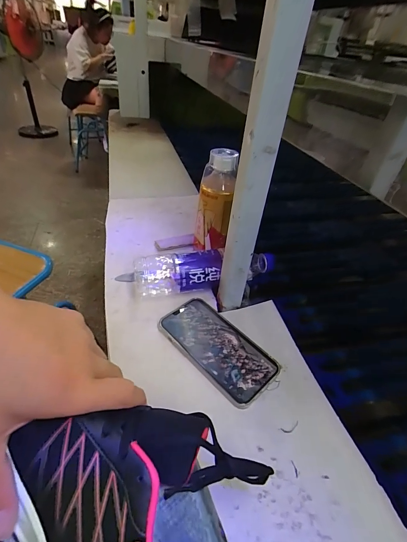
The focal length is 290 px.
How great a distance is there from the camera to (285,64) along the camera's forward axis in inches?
10.43

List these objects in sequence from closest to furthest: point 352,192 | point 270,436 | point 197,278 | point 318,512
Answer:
point 318,512 < point 270,436 < point 197,278 < point 352,192

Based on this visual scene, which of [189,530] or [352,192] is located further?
[352,192]

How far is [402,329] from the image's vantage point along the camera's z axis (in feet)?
1.880

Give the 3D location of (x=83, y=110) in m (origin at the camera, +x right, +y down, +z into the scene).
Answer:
(-1.011, -1.362, 2.468)

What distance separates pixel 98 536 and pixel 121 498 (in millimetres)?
21

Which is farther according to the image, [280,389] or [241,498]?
[280,389]

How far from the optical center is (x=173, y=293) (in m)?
0.460

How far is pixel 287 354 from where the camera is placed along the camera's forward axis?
39.5 cm

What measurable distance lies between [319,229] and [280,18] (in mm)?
637

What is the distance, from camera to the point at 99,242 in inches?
70.51

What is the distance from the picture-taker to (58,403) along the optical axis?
0.628ft

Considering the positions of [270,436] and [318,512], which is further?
[270,436]

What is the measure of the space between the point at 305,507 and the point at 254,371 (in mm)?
136

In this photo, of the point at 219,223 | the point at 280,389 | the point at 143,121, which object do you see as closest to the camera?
the point at 280,389

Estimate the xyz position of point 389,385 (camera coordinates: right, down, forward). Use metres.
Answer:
(0.296, 0.182, 0.465)

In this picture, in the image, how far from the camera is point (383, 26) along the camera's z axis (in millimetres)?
1517

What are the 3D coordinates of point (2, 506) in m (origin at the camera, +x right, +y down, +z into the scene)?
(-0.116, 0.136, 0.169)

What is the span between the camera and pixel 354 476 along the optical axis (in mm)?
294

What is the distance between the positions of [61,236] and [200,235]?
1.585 metres

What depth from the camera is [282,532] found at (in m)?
0.256

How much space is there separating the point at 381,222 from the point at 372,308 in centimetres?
41.9

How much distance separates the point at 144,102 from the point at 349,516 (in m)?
1.766
